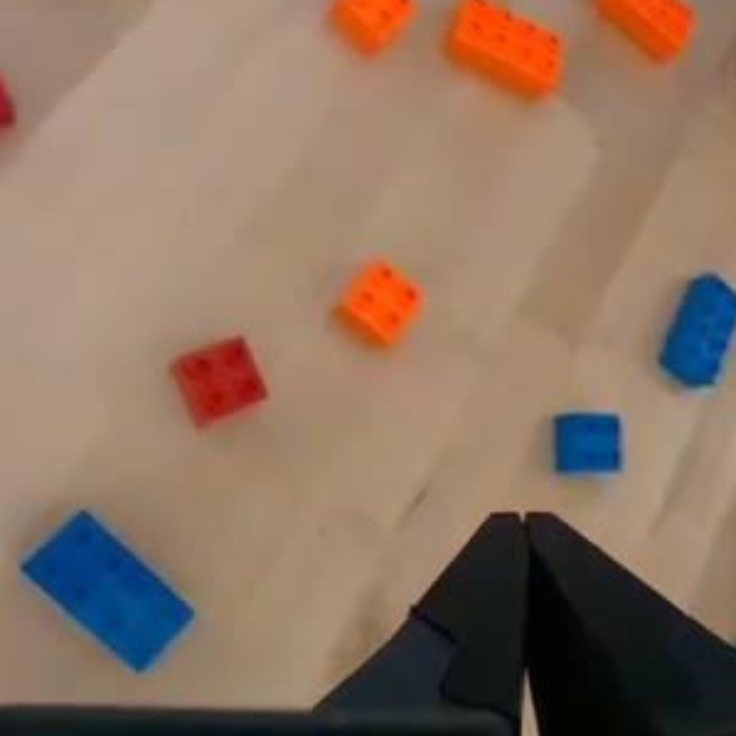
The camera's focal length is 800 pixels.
Query: the blue rectangular plastic block @ column 82, row 567 broader than 50 millimetres
Result: no
Query: How long is the blue rectangular plastic block @ column 82, row 567 in actual size (mm)? Leave out the unit.
Result: 62
Query: At what distance from the camera does the blue rectangular plastic block @ column 82, row 567 appear (mm)? Leave out the unit.
Result: 314
